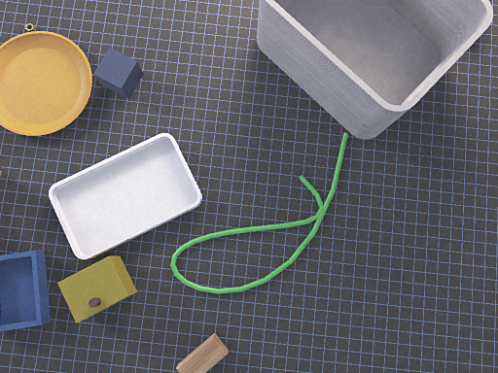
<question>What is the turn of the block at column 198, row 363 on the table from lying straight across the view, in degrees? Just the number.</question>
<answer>39</answer>
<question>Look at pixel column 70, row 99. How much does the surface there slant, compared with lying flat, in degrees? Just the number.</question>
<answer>1</answer>
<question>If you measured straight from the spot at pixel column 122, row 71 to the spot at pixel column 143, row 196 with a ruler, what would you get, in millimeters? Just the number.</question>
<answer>156</answer>
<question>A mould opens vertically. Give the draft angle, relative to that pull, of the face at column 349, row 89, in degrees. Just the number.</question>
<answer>0</answer>
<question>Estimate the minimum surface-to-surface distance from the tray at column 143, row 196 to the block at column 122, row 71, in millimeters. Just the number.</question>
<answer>65</answer>
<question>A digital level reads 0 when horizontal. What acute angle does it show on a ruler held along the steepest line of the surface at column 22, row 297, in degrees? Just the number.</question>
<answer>0</answer>
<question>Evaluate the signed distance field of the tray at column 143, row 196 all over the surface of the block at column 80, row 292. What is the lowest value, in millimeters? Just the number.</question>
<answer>12</answer>
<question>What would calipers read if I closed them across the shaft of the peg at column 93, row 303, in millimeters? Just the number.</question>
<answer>10</answer>
